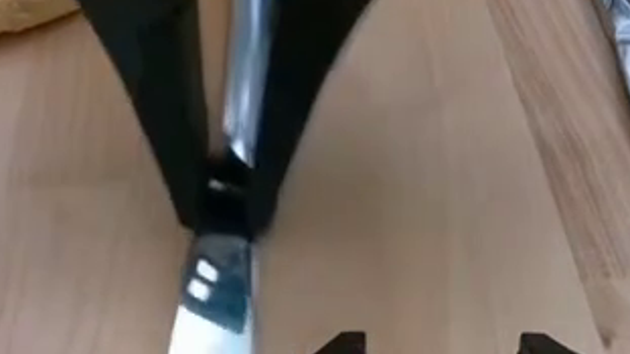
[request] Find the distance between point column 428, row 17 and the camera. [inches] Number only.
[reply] 8.5
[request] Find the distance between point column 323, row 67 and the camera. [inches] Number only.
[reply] 5.5
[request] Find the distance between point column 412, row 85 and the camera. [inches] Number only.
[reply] 7.8
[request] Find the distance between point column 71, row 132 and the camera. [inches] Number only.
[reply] 7.4
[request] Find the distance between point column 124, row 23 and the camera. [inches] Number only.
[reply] 5.3
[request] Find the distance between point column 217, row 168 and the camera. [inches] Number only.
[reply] 6.7
